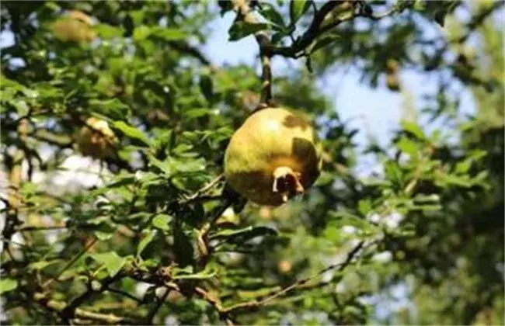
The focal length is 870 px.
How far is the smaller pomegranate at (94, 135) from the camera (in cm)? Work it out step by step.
Edges: (96, 117), (96, 158)
Physical span ≈ 15.6 cm
Span in pixels = 158 − 117 = 41 px
Depth = focal length × physical span / span in pixels = 870 × 15.6 / 41 = 331.0 cm
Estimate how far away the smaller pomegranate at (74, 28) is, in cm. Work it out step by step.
Edges: (51, 25), (93, 25)
Physical span ≈ 18.9 cm
Span in pixels = 93 − 51 = 42 px
Depth = focal length × physical span / span in pixels = 870 × 18.9 / 42 = 391.5 cm
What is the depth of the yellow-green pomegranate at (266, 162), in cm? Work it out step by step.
Edges: (274, 106), (274, 206)
Physical span ≈ 21.5 cm
Span in pixels = 206 − 106 = 100 px
Depth = focal length × physical span / span in pixels = 870 × 21.5 / 100 = 187.1 cm
